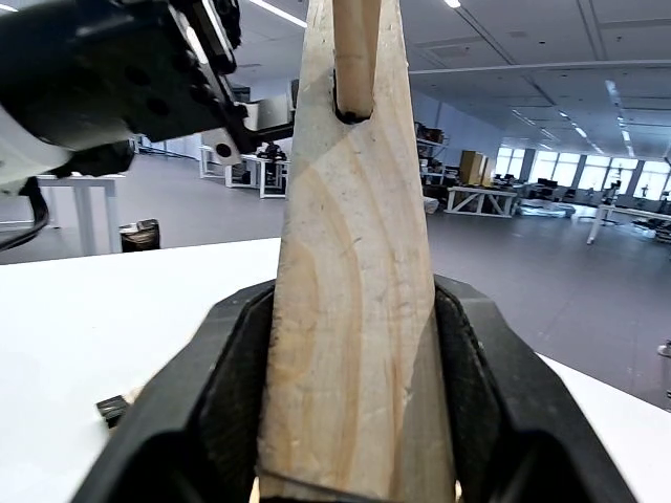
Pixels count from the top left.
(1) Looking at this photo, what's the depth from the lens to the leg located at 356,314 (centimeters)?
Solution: That's 7.5 centimeters.
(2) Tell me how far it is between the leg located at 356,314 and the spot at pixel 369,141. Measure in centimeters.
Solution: approx 4.8 centimeters
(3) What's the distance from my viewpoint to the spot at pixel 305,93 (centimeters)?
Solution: Its depth is about 9.4 centimeters.
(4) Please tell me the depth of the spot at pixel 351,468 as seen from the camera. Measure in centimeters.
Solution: It's roughly 6.4 centimeters from the lens.
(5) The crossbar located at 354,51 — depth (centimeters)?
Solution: It's about 7.7 centimeters away.
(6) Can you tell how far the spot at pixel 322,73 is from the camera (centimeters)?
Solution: Around 9.6 centimeters.
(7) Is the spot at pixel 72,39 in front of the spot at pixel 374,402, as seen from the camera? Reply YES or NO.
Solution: NO.
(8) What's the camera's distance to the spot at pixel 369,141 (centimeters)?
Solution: It's about 8.8 centimeters away.
